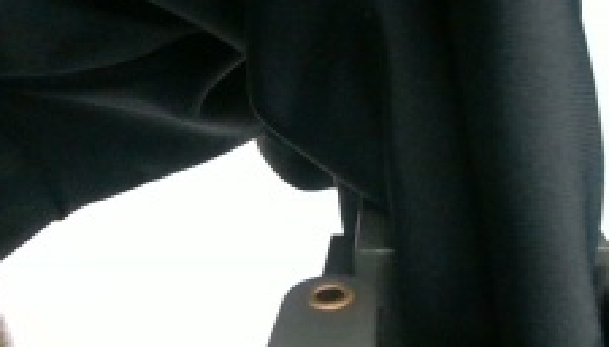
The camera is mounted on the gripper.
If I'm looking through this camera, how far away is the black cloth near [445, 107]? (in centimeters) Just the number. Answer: 7.8
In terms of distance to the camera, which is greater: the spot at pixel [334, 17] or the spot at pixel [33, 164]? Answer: spot at pixel [33, 164]
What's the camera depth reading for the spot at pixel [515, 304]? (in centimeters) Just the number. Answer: 6.8
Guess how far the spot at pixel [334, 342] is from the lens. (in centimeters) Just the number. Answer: 6.7
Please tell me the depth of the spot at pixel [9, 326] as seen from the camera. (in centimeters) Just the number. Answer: 29.4
